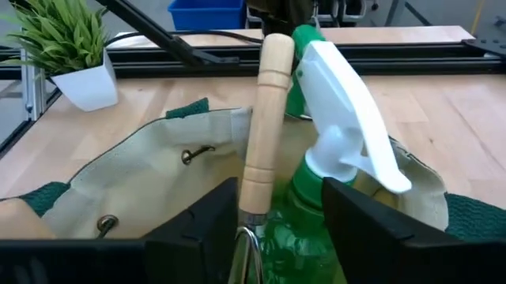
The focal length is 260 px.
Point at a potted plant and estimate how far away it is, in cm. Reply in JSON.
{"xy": [62, 38], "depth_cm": 29.8}
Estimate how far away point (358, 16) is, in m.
1.859
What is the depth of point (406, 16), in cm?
259.3
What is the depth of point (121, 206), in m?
0.133
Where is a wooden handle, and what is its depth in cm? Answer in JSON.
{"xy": [277, 58], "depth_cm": 13.4}
